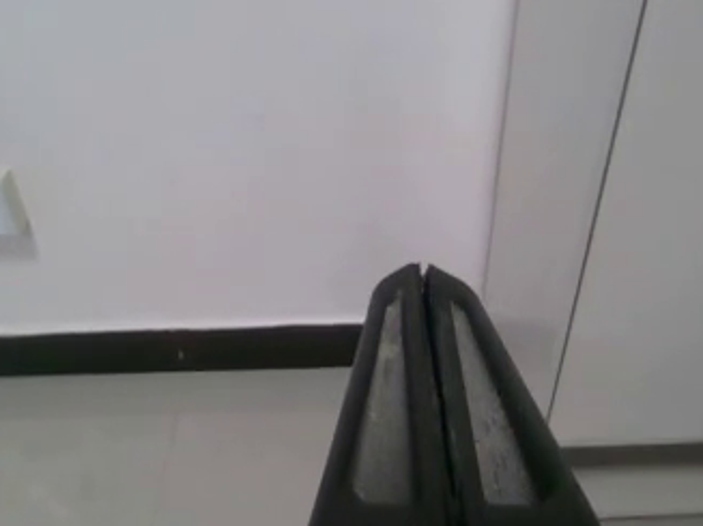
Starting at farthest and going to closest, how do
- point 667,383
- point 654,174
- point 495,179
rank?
point 495,179 → point 667,383 → point 654,174

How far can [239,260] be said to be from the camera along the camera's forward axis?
67.4cm

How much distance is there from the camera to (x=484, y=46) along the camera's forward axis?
576mm

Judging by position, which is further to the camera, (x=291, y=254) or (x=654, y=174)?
(x=291, y=254)

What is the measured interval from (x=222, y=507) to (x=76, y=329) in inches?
9.43

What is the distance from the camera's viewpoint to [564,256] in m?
0.46

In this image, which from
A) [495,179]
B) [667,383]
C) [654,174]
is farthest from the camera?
[495,179]

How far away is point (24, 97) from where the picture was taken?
581 millimetres

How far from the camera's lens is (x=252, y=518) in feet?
2.02

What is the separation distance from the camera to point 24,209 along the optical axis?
0.63 m

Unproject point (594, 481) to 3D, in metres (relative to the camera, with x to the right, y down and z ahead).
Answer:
(0.226, 0.205, 0.630)

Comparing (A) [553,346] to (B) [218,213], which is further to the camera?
(B) [218,213]

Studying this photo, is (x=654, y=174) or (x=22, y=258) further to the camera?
(x=22, y=258)

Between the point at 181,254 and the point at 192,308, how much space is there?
6.3cm

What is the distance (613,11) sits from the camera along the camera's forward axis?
368 mm

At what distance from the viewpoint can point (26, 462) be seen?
65.8 centimetres

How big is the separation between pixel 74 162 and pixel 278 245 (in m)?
0.19

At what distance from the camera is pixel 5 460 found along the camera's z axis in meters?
0.66

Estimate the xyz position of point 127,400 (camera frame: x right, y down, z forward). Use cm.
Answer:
(-23.2, 14.3, 71.1)

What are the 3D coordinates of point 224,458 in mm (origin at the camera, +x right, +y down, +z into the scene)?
(-124, 190, 662)

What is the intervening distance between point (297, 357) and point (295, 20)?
1.095 ft

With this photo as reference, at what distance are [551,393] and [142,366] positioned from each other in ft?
1.39

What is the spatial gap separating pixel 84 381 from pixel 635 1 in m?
0.62
